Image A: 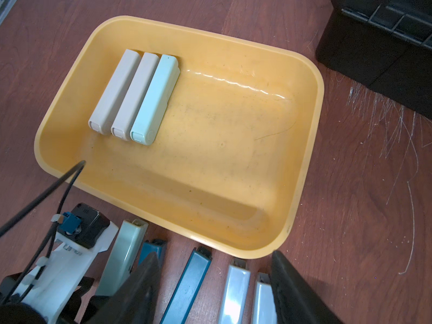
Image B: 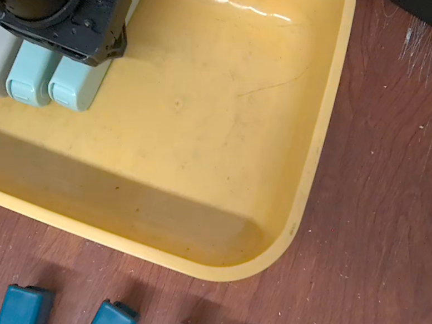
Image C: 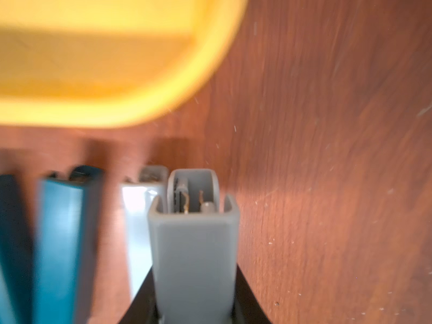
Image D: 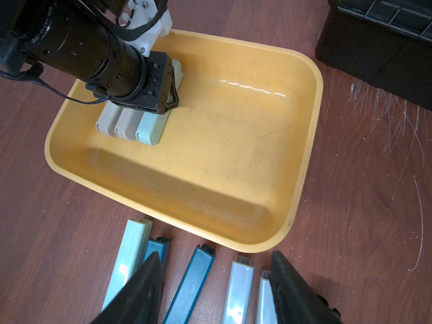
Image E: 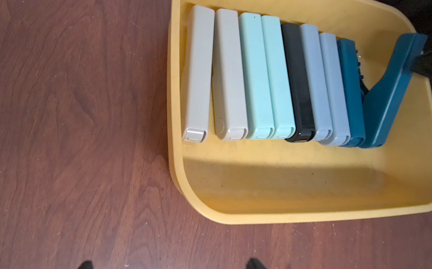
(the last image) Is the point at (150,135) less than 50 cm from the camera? Yes
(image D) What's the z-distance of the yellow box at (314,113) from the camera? The yellow box at (314,113) sits about 21.6 cm away.
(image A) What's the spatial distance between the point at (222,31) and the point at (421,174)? Around 38.7 cm.
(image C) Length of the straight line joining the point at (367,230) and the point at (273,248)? Roughly 8.6 cm in a straight line.
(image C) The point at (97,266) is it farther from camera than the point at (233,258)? Yes
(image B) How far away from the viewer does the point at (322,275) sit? 28.9 cm, roughly.
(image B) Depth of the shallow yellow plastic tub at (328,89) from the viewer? 25.1 cm or so.
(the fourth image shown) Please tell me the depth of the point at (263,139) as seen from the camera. Maybe 28.9 cm.
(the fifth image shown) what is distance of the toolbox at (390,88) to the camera The camera is 32.6 cm from the toolbox at (390,88).
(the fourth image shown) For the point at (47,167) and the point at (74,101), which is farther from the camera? The point at (47,167), by depth.
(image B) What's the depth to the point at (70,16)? Roughly 23.7 cm from the viewpoint.
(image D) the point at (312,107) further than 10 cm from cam Yes
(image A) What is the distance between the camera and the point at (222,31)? It's 34.6 cm away.
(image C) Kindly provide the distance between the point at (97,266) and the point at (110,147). Approximately 9.9 cm.
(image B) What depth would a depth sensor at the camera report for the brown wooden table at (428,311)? The camera is 28.5 cm from the brown wooden table at (428,311).
